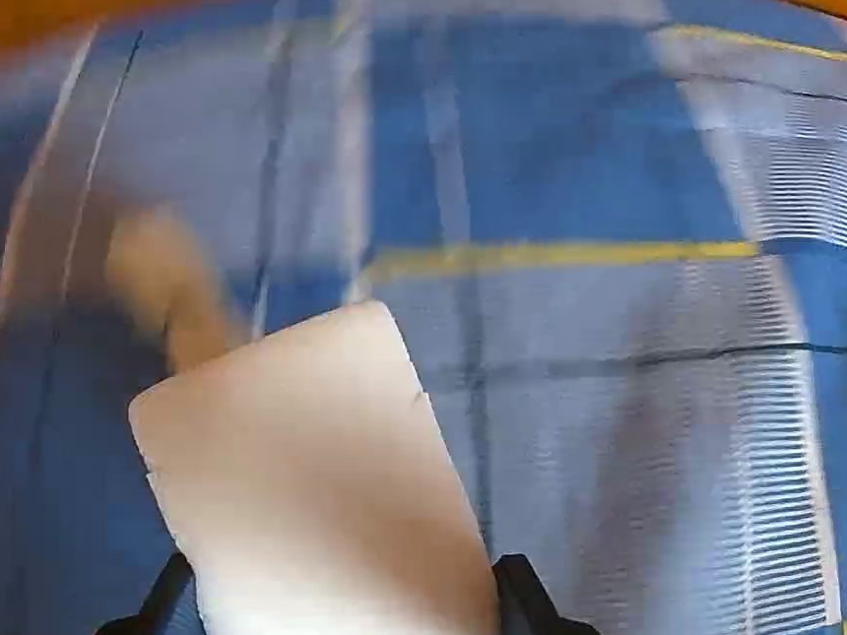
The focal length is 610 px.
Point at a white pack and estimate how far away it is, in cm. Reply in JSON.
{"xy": [320, 503], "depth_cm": 11.5}
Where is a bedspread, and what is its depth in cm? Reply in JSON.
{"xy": [704, 405], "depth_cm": 20.5}
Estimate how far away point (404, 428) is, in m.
0.119
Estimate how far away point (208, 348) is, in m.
0.208
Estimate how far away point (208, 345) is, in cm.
20.9
